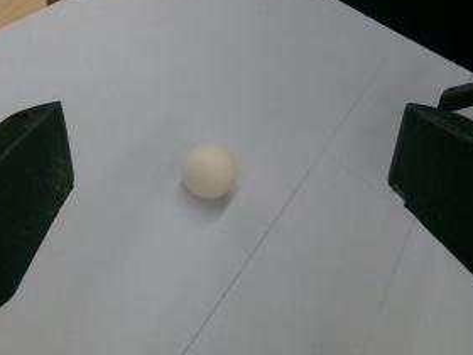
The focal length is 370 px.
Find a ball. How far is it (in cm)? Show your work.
Position in the image: (208, 171)
Edges: (209, 144), (209, 198)
Apparent span = 198 − 144 = 54 px
Real span ≈ 3.8 cm
Depth = focal length × real span ÷ apparent span = 370 × 3.8 ÷ 54 = 26.0 cm
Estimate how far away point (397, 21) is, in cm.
99.0
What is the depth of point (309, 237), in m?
0.276
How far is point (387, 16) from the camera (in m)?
1.009
